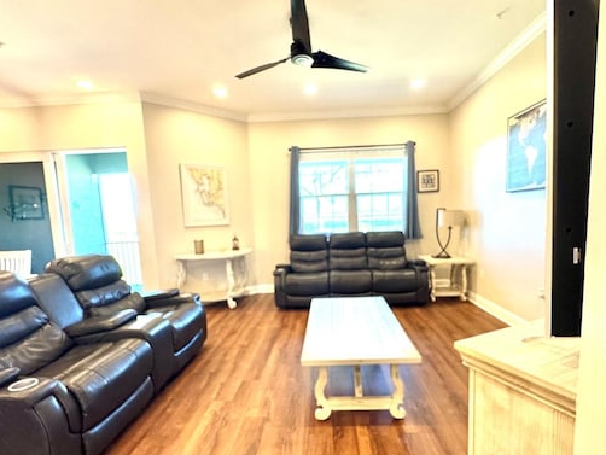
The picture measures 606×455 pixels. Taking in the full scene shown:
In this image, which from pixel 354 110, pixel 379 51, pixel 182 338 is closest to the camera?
pixel 182 338

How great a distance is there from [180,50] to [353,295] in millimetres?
3282

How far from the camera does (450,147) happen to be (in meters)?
5.00

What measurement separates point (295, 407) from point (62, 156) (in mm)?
4422

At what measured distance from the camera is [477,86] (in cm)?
399

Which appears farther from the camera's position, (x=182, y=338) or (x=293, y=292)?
(x=293, y=292)

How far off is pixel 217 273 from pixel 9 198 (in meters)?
2.93

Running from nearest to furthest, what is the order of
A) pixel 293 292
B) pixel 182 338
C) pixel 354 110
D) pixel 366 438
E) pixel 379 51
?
pixel 366 438 → pixel 182 338 → pixel 379 51 → pixel 293 292 → pixel 354 110

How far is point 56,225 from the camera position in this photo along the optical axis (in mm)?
4508

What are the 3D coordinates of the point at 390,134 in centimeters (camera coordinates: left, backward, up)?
(-136, -512, 141)

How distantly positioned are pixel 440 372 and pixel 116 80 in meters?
4.42

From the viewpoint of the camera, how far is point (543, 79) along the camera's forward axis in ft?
9.16

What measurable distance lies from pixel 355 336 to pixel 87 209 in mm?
5071

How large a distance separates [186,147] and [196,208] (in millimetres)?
829

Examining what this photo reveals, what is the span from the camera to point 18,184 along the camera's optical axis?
15.5 feet

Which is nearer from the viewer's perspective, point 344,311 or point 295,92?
point 344,311

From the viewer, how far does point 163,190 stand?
4535 mm

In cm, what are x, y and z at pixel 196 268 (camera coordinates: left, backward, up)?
(153, -485, -61)

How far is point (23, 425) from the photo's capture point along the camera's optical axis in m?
1.46

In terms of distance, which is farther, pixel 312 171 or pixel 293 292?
pixel 312 171

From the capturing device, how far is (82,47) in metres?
3.21

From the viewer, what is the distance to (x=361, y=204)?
526 centimetres

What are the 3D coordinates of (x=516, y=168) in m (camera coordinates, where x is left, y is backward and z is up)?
(-2.09, -3.17, 0.57)
